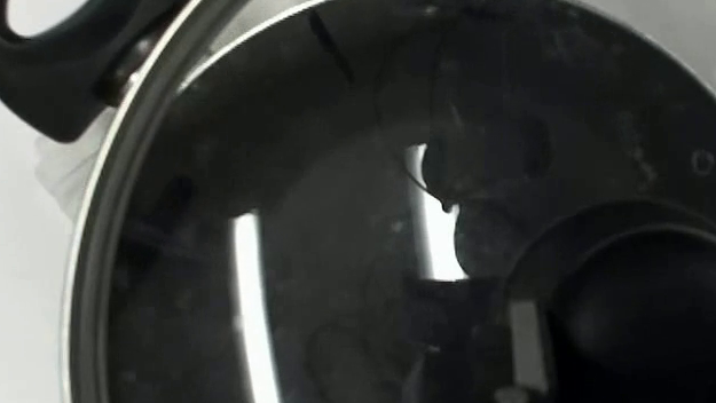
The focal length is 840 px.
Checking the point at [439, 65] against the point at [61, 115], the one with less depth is the point at [439, 65].
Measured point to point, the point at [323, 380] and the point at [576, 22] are 10.8 cm apart.
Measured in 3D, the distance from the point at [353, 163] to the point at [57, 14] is 23.7 cm.
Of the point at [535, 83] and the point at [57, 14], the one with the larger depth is the point at [57, 14].
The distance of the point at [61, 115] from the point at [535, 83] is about 15.6 cm.
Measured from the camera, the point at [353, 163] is 20.6 cm away.
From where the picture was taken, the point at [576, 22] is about 21.0 cm away.
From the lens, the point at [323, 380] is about 19.9 cm away.
